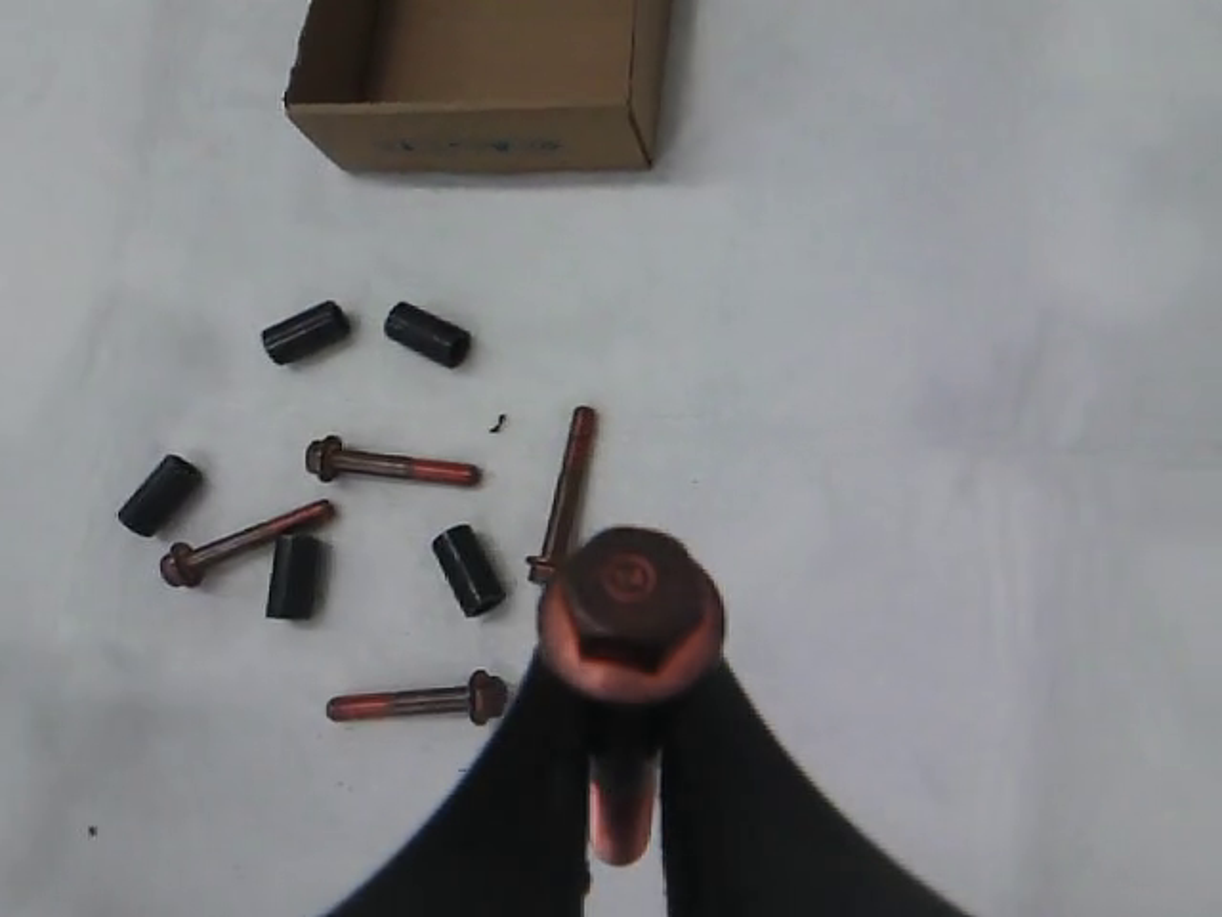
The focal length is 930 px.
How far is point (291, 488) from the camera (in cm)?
40.8
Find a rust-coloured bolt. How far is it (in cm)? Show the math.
Position in the image: (329, 459)
Edges: (306, 457), (472, 464)
Span in the image = √((472 − 306)² + (464 − 457)²) = 166 px
True span ≈ 7.1 cm
Depth = focal length × true span ÷ span in the image = 930 × 7.1 ÷ 166 = 39.8 cm
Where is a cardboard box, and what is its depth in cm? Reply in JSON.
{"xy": [401, 85], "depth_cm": 44.1}
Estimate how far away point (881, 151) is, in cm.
38.7
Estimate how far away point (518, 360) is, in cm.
40.0
